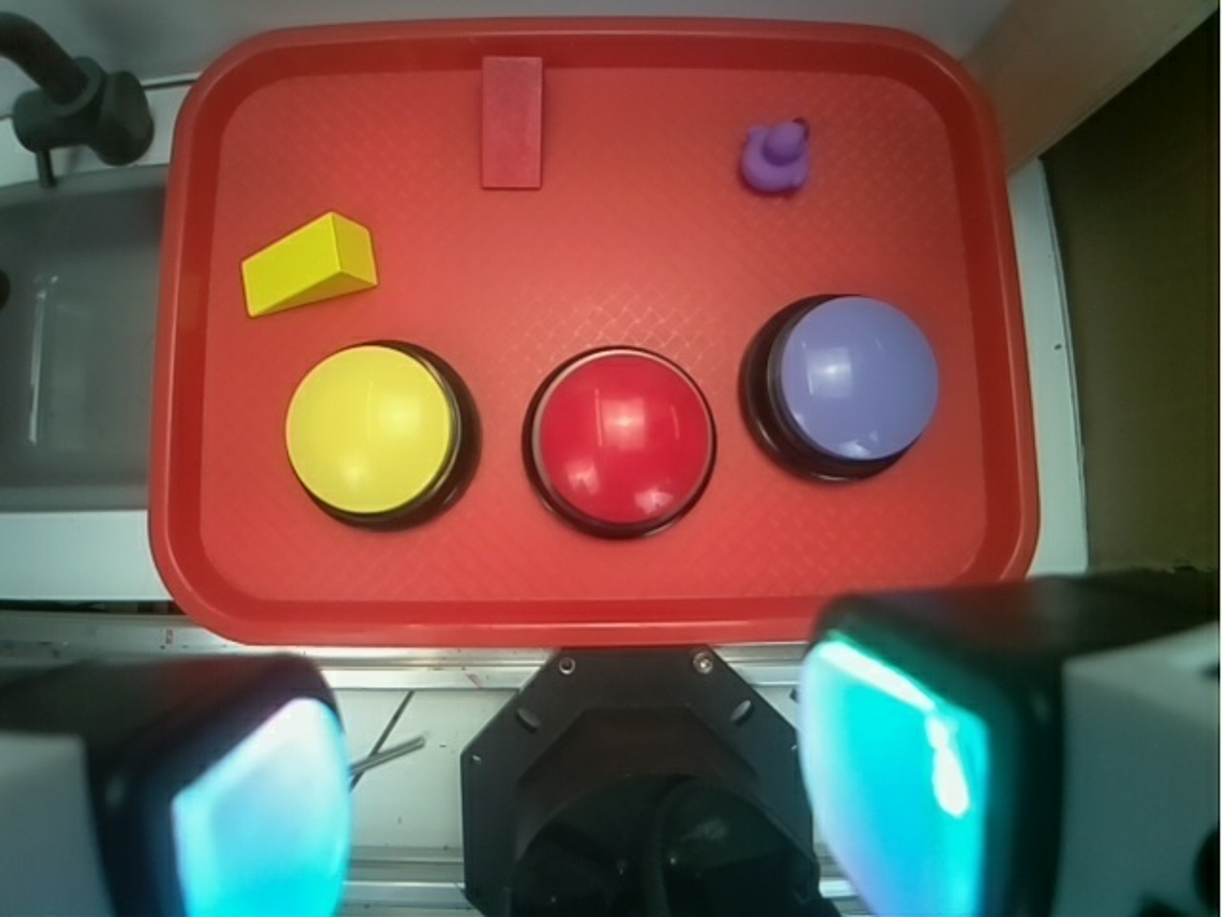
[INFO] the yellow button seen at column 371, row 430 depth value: 25.8 cm
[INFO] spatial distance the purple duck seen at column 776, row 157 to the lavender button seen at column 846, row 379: 11.5 cm
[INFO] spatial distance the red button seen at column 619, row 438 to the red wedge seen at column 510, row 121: 16.5 cm
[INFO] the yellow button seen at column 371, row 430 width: 6.9 cm
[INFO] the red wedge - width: 2.8 cm
